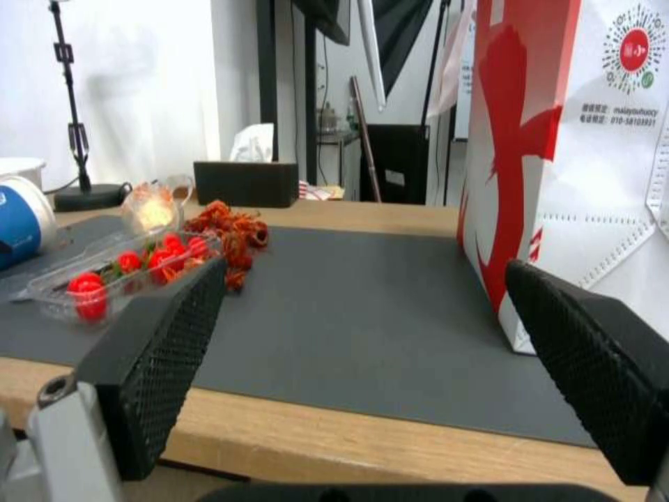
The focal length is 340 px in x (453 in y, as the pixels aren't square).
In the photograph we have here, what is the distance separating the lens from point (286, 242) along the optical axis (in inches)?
22.45

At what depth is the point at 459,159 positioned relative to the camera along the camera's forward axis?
8.242 feet

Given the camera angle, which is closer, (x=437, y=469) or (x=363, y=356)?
(x=437, y=469)

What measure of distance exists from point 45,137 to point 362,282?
1.104 m

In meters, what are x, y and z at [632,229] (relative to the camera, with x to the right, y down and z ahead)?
(0.231, -0.013, 0.261)

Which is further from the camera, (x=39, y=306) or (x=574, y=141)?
(x=39, y=306)

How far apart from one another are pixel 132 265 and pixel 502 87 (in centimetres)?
44.7

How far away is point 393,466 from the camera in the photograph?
0.205m

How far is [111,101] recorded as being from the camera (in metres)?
0.928

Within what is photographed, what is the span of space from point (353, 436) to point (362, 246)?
13.56 inches

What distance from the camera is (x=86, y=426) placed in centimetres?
6.3

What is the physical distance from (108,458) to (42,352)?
32.3 centimetres

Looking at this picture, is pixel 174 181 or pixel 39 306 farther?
pixel 174 181

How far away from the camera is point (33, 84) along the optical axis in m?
0.969

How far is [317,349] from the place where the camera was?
12.20 inches

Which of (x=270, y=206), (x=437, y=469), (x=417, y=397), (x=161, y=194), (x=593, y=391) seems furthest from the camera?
(x=270, y=206)

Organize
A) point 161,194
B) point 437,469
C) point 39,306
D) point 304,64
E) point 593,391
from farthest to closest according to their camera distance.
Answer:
1. point 304,64
2. point 161,194
3. point 39,306
4. point 437,469
5. point 593,391

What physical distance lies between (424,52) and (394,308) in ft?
8.559

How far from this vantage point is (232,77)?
92.9cm

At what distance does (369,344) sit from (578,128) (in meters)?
0.212

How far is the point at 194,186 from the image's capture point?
88.4 centimetres

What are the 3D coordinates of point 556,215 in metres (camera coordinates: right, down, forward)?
(0.177, -0.022, 0.269)

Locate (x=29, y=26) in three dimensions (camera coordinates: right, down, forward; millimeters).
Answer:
(-843, -468, 927)
